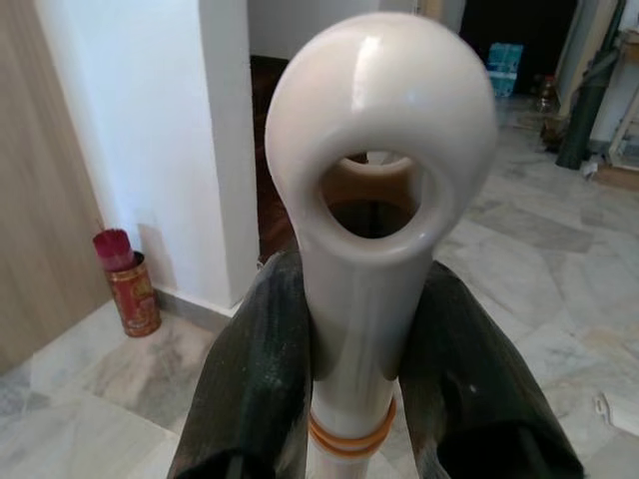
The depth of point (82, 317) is 112.7 cm.
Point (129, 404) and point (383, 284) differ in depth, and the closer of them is point (383, 284).
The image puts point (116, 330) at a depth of 109.9 cm.
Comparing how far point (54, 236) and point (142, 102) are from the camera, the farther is point (54, 236).
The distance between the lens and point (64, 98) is 91.6 cm.
